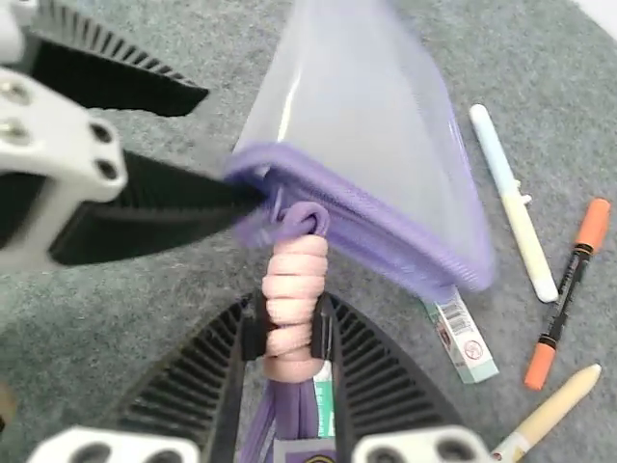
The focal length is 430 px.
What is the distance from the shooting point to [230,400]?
0.304 feet

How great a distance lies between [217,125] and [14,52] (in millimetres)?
196

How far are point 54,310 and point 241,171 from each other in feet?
0.493

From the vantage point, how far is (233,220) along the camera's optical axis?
131 mm

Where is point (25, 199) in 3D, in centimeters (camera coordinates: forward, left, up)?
(8.5, 5.7, 0.6)

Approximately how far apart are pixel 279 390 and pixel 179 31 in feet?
0.895

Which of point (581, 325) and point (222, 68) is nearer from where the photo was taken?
point (581, 325)

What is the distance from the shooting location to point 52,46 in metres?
0.107

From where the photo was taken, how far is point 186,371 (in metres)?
0.092

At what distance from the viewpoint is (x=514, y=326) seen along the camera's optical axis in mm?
261

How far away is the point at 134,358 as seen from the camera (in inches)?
8.73

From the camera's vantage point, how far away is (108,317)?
0.227m

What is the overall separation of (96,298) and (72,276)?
1.8cm

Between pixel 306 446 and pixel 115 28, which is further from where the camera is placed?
pixel 115 28

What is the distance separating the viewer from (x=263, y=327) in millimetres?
116

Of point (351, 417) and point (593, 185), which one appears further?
point (593, 185)

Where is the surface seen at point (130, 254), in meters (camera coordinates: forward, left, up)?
(0.106, 0.045, -0.005)

